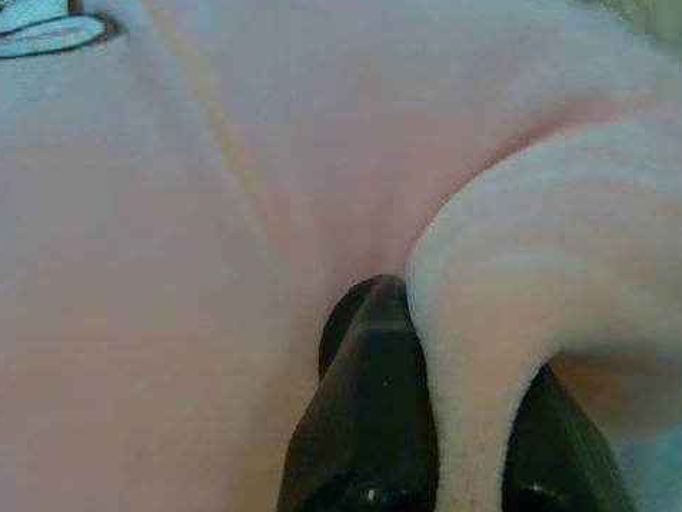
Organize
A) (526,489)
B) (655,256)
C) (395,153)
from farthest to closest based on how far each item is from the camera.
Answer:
(395,153) > (655,256) > (526,489)

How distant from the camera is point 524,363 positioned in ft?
0.202

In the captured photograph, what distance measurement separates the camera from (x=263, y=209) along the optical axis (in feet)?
0.375

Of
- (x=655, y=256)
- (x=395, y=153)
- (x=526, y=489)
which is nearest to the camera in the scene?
(x=526, y=489)

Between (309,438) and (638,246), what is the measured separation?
5.4 centimetres

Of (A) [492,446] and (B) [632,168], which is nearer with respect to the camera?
(A) [492,446]

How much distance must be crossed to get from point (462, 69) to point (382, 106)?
1.8cm

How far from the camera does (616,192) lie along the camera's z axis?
0.293 feet

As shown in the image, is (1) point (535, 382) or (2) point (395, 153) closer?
(1) point (535, 382)

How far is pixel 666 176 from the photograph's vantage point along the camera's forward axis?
0.299 feet

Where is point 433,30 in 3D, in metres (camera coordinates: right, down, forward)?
(0.019, -0.046, 0.119)

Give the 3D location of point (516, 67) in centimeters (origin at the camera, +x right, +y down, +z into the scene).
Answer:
(3.5, -3.8, 11.6)

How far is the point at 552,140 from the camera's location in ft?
0.350

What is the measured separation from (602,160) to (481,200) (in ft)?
0.077

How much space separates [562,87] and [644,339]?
56 millimetres

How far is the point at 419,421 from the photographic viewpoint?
60mm

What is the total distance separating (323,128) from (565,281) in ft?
0.215

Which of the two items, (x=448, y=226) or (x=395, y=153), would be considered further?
(x=395, y=153)

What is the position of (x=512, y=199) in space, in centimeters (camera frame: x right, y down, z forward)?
(2.7, -0.9, 9.0)

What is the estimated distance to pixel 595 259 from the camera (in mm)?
77

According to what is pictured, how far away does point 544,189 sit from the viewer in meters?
0.091

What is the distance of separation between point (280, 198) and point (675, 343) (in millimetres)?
73

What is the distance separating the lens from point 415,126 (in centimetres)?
11.9
